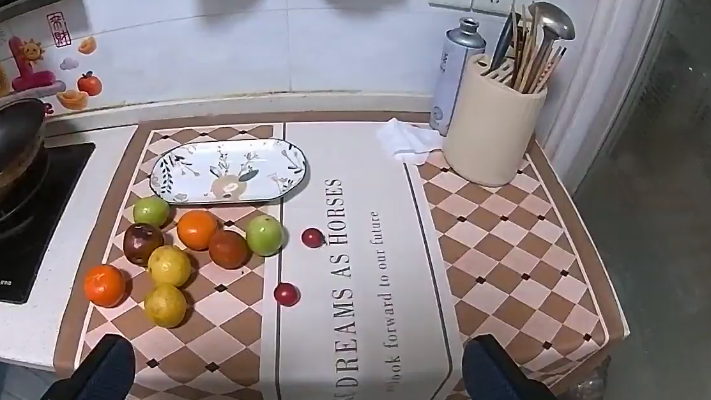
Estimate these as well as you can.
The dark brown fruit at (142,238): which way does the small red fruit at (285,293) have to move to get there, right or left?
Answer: Left
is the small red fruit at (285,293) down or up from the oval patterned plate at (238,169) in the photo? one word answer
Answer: Down
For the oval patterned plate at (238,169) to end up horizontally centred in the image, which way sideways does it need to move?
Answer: Right
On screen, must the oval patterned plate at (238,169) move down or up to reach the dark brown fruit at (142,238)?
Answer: Down
